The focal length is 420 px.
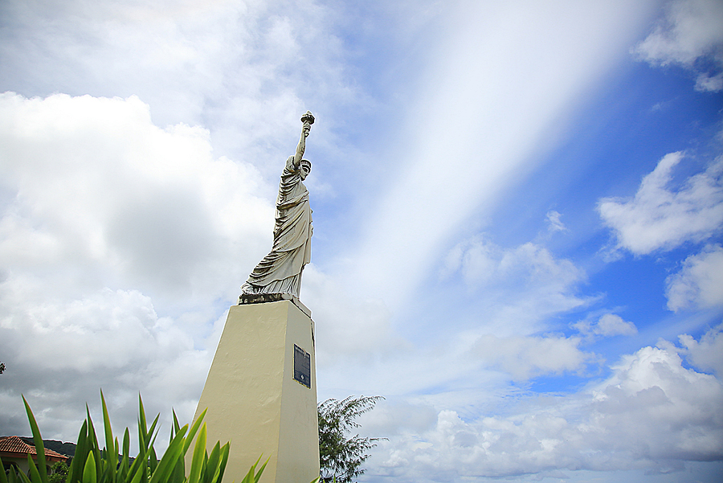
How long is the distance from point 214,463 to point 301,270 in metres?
3.31

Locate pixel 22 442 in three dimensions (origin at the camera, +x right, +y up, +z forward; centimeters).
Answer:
(-1638, -972, 2031)

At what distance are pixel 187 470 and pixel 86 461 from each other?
1.81m

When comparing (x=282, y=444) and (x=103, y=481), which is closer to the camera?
(x=103, y=481)

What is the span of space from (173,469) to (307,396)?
257cm

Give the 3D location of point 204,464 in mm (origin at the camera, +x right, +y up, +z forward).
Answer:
(-1312, -1859, 3508)

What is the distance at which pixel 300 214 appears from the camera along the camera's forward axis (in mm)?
6590

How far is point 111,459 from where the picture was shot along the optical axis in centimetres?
332

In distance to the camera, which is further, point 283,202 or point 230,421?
point 283,202

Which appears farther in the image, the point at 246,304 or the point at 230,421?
the point at 246,304

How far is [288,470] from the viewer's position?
4.60 meters

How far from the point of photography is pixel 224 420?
4.89m

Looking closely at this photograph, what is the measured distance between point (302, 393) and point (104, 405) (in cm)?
243

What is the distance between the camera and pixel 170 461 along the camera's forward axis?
10.3 ft

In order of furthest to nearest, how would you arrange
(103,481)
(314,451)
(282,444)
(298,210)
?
(298,210), (314,451), (282,444), (103,481)

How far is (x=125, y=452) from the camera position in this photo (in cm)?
358

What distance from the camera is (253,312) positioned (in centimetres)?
566

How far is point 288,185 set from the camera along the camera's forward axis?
21.8 ft

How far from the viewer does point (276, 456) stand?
4461 millimetres

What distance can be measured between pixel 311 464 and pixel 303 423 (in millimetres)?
506

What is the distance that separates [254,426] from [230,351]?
1075 mm

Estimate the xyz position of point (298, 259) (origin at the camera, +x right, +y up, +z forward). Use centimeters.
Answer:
(-96, -27, 636)

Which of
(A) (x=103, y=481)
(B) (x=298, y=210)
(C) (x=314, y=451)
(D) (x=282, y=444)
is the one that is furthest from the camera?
(B) (x=298, y=210)
